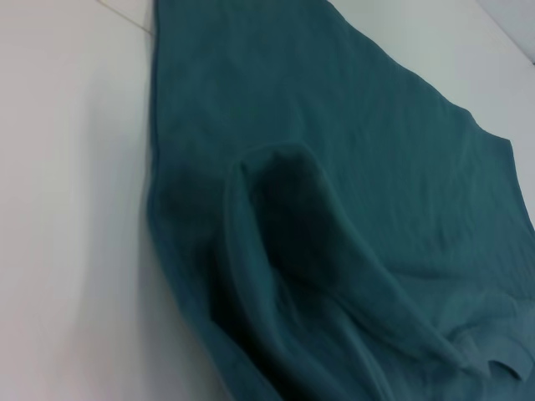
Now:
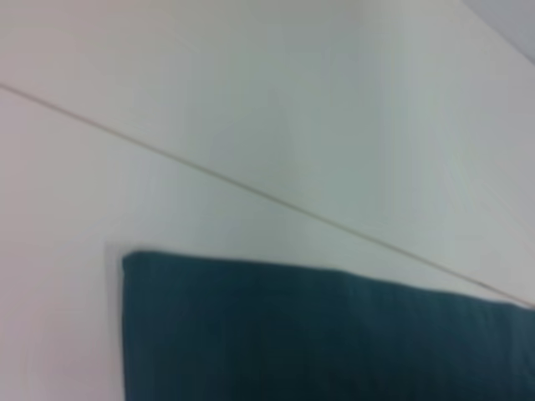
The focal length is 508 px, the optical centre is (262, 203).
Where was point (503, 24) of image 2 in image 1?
[496, 13]
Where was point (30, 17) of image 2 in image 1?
out of view
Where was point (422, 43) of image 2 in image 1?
[424, 12]
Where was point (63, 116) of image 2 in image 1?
out of view
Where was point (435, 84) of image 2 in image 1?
[437, 52]
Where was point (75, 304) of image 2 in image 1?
[77, 187]
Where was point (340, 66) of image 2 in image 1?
[349, 14]
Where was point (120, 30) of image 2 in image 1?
out of view
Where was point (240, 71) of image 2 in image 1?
out of view
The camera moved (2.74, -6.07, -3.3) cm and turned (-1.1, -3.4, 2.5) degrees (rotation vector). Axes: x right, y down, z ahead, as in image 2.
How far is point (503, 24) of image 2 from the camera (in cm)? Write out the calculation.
Same point in image 1: (496, 13)
Lens distortion: small
Without the rotation = (496, 13) rotated by (1.1, 3.4, -2.5) degrees = (526, -15)
Parallax in y = -15 - 24 = -39 px
Pixels from centre = -15 - 203 = -218 px
Depth = (focal length · move down - pixels from centre · move ahead) / parallax = (508 · (-6.07) - (-218) · (-3.3)) / (-39) = (-3083.56 - 719.4) / (-39) = -3802.96 / (-39) = 97.5 cm
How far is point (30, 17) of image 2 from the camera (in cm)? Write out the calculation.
Same point in image 1: out of view, so can't triangulate
Estimated depth ≈ 32.8 cm
